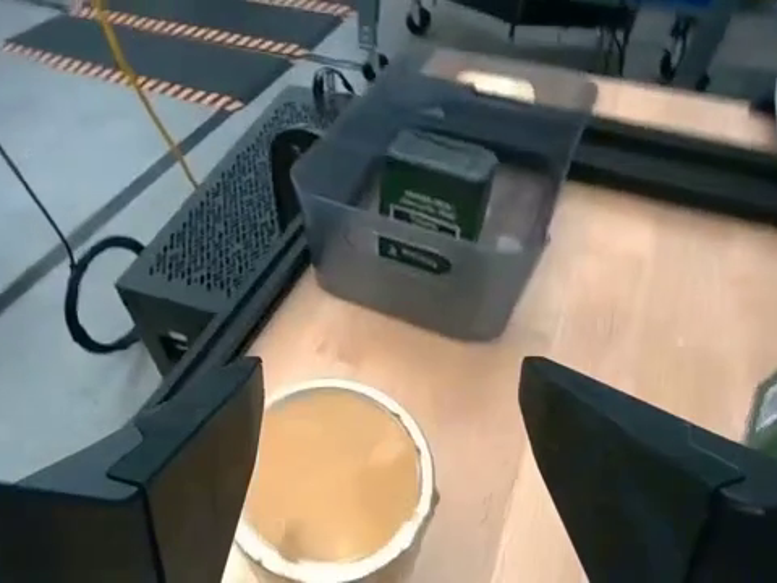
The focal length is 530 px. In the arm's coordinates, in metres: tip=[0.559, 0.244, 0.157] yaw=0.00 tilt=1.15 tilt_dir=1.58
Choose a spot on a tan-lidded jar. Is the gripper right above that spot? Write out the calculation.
Tan-lidded jar: pixel (334, 476)
Going straight down, the gripper lands at: (384, 499)
Gap right in the picture ≈ -0.014 m
Gap up in the picture ≈ 0.008 m
Picture right, in the arm's axes = (cos(yaw), sin(yaw)) = (cos(0.00), sin(0.00)) = (1.000, 0.000)
Picture up, in the arm's axes = (-sin(yaw), cos(yaw)) = (0.000, 1.000)
Move = gap right × picture right + gap up × picture up = -0.014 × (1.000, 0.000) + 0.008 × (0.000, 1.000) = (-0.014, 0.008) m
Target = tip + move = (0.559, 0.244) + (-0.014, 0.008) = (0.545, 0.252) m
Length of the move = √((-0.014)² + 0.008²) = 0.016 m
Lined up (within 0.02 m)? 0.016 < 0.02, so yes
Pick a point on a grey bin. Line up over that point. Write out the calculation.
Grey bin: pixel (442, 243)
Going straight down, the gripper lands at: (384, 499)
Gap right in the picture ≈ 0.037 m
Gap up in the picture ≈ 0.134 m
Picture right, in the arm's axes = (cos(yaw), sin(yaw)) = (cos(0.00), sin(0.00)) = (1.000, 0.000)
Picture up, in the arm's axes = (-sin(yaw), cos(yaw)) = (0.000, 1.000)
Move = gap right × picture right + gap up × picture up = 0.037 × (1.000, 0.000) + 0.134 × (0.000, 1.000) = (0.037, 0.134) m
Target = tip + move = (0.559, 0.244) + (0.037, 0.134) = (0.596, 0.378) m
Length of the move = √(0.037² + 0.134²) = 0.139 m
Lined up before the move (within 0.02 m)? 0.139 ≥ 0.02, so no
